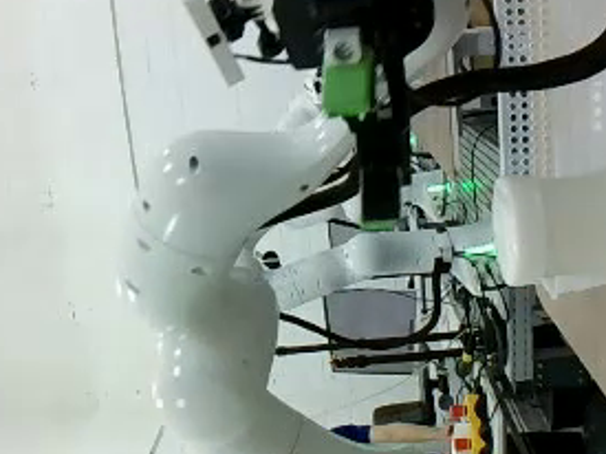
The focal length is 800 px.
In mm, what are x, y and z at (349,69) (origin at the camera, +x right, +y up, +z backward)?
(21, 72, -356)

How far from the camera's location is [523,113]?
0.784 meters

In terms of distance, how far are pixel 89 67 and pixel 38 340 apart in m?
1.589

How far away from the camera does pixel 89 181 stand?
4242mm

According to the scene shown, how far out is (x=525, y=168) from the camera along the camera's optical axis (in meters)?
0.801

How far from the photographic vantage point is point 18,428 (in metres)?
4.437

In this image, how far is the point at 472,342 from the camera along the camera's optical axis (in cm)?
228.7

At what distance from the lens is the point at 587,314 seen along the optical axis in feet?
2.579

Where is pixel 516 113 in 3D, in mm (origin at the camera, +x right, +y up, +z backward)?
(216, 118, -782)

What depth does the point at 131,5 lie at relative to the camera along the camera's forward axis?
4.035 metres

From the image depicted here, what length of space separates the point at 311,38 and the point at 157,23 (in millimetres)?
3824

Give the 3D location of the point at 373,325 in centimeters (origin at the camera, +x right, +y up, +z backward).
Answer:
(22.9, -31.7, -255.2)

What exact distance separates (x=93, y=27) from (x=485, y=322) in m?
2.824

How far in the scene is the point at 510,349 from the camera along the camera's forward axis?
1.952 metres

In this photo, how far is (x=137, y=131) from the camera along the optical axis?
4.199 metres
